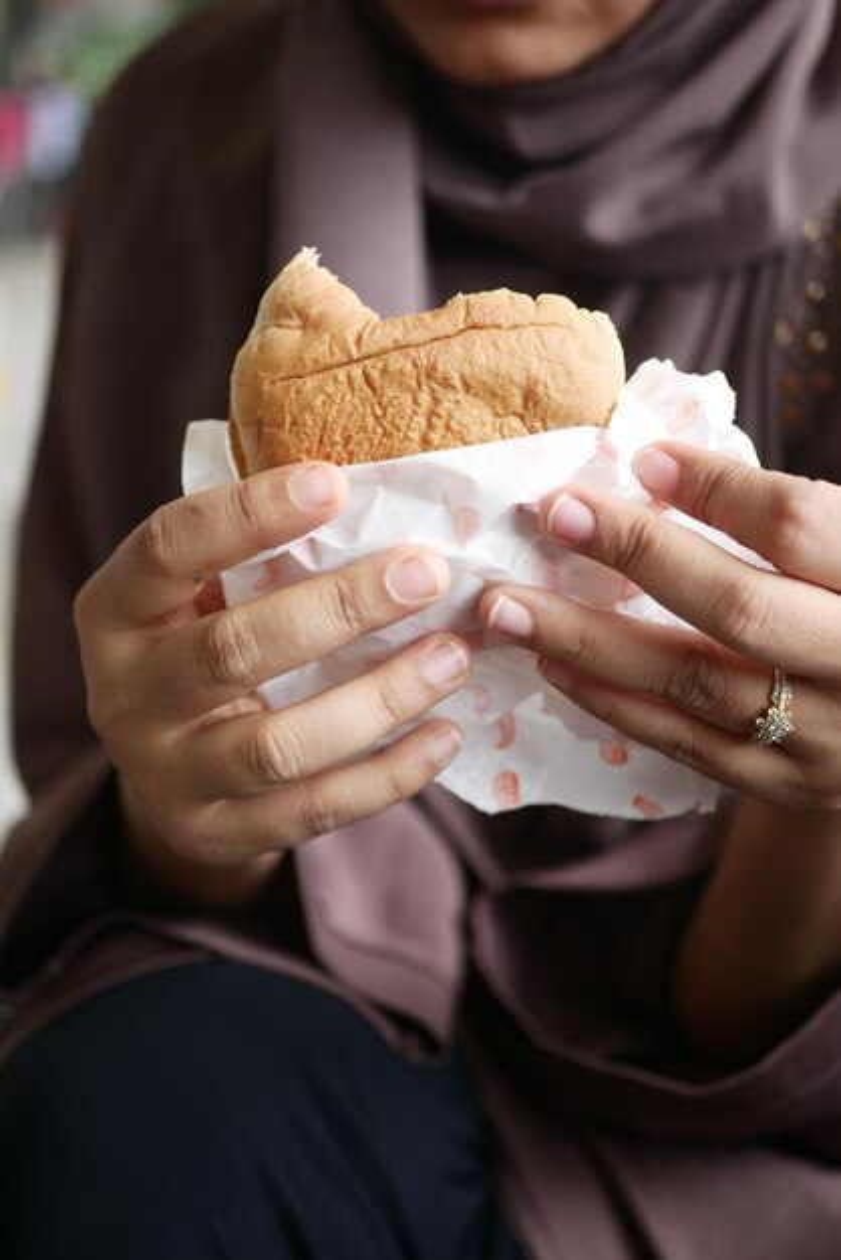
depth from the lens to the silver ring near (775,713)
Its depth is about 56.1 centimeters.

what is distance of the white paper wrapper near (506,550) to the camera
About 55.1 centimeters.

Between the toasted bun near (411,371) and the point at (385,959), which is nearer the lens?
Closer: the toasted bun near (411,371)

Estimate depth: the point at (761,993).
The camera is 65.3 centimeters from the point at (761,993).

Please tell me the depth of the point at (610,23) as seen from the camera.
Somewhere near 68.2 centimeters.

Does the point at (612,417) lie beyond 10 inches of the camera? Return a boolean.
True

